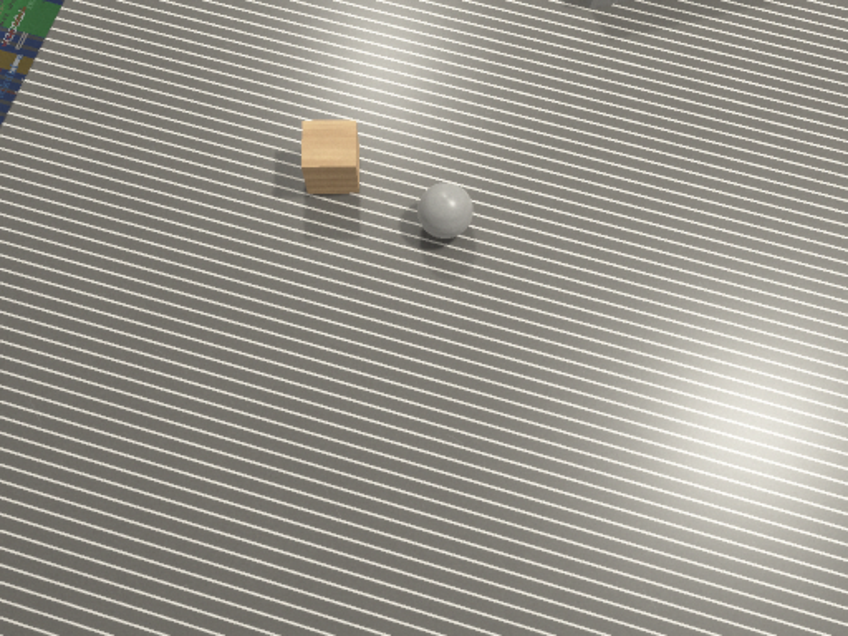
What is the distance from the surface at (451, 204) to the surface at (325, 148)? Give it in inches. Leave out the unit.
3.3
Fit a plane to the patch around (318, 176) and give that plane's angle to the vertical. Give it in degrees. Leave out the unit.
0
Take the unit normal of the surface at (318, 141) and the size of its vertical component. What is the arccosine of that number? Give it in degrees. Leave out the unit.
0
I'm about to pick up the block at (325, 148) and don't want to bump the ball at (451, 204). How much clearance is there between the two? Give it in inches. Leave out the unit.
1.6
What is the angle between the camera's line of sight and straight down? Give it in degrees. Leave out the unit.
19
